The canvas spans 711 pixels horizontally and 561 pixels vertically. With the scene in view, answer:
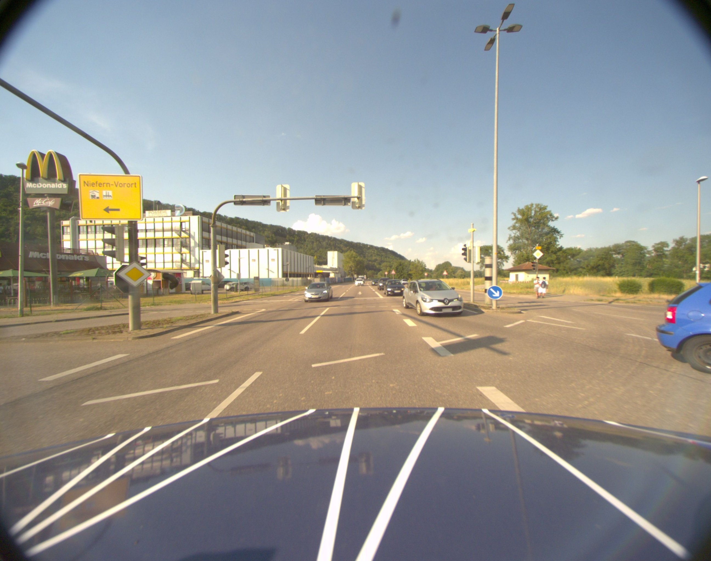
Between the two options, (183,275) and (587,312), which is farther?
(183,275)

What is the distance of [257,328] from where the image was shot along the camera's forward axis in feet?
29.6

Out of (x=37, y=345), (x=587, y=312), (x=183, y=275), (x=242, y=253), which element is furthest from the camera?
(x=242, y=253)

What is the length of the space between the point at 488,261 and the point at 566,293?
18050 mm

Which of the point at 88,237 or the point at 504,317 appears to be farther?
the point at 88,237

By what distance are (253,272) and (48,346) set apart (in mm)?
57042

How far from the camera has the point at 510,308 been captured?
13.2m

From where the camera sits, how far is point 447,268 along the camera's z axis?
44.6 meters

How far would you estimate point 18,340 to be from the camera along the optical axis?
7823 millimetres

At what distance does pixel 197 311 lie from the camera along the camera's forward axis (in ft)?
50.7

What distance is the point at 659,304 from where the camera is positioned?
13.7ft

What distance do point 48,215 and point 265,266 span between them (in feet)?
138

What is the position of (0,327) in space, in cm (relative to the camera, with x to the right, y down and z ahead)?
(-1577, 197, 1105)

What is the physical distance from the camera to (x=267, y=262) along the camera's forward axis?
60948 mm

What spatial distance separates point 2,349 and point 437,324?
42.8 feet

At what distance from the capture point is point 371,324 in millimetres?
9107

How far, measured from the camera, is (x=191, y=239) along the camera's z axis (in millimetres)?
63289

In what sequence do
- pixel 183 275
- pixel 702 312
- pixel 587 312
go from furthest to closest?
pixel 183 275
pixel 587 312
pixel 702 312

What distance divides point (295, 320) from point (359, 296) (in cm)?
1280

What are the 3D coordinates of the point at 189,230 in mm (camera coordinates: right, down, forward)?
(-42549, -13359, 63303)

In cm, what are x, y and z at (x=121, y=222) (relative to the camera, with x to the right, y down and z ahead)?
(-726, -188, 771)

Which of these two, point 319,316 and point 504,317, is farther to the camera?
point 319,316

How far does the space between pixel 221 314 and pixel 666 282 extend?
98.1ft
